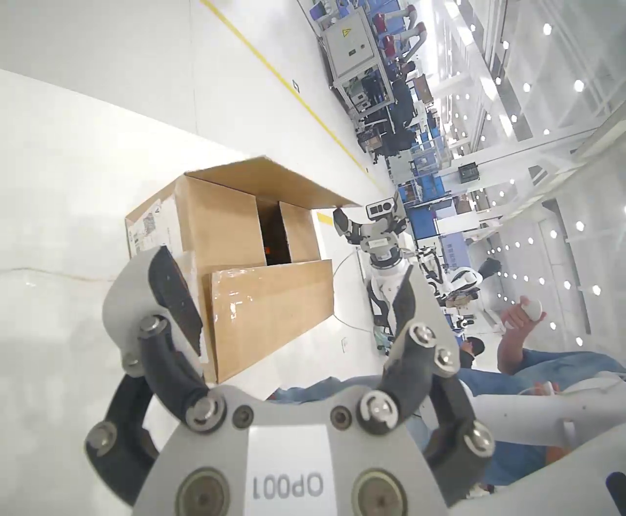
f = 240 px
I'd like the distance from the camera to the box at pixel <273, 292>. 0.33 meters
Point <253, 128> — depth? 1.80 meters
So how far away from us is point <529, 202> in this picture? 5.93 meters
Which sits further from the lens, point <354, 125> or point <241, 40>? point <354, 125>
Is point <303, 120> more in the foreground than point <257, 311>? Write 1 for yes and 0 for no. 0
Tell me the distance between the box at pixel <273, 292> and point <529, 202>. 8.54 meters
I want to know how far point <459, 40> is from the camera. 5.08 meters
